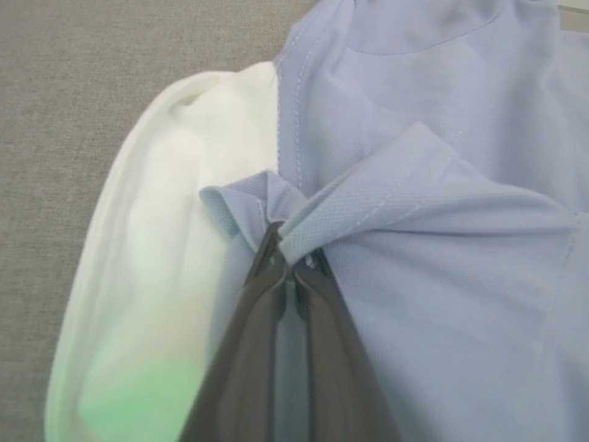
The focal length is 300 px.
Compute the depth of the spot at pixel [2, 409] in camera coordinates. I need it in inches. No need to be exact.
Roughly 3 in
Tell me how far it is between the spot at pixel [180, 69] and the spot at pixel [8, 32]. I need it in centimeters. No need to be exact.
Roughly 12 cm
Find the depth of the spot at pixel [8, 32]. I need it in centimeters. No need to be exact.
Roughly 16 cm
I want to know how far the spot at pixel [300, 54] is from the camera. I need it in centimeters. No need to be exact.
Roughly 16 cm
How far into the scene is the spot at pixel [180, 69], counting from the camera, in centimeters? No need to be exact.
Roughly 15 cm
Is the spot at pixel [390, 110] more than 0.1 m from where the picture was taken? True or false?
True
